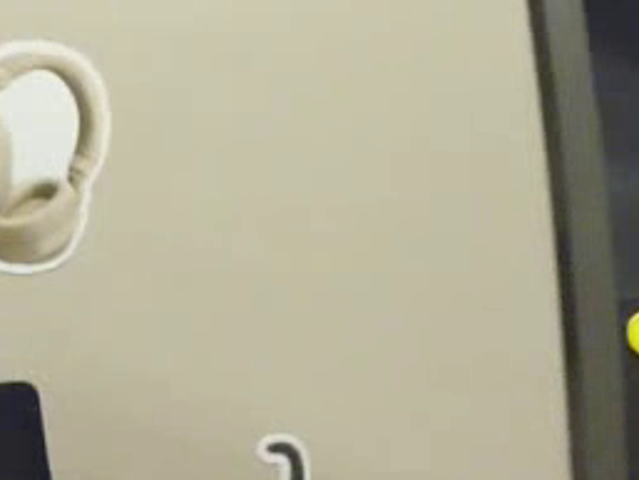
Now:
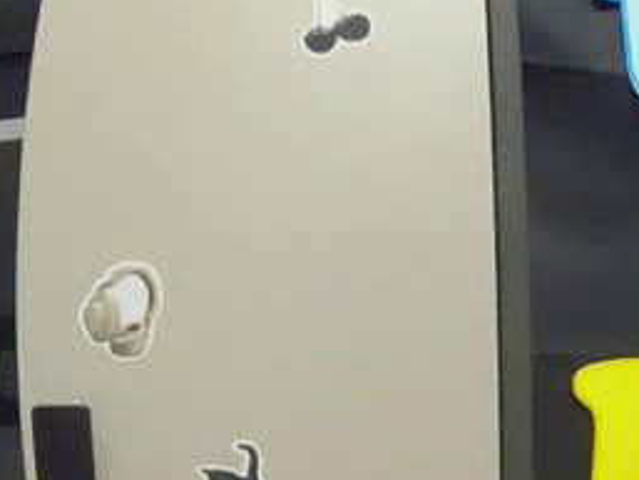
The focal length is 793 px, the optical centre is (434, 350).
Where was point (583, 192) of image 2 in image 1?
[624, 115]
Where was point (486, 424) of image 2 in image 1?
[550, 355]
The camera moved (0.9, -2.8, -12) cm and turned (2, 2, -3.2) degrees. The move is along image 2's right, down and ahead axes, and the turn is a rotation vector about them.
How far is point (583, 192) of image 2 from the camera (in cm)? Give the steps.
Same point in image 1: (624, 115)
Lens distortion: too large to triangulate
Depth ≈ 95.3 cm
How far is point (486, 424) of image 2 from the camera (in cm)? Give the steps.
Same point in image 1: (550, 355)
Lens distortion: too large to triangulate
Depth ≈ 41.4 cm
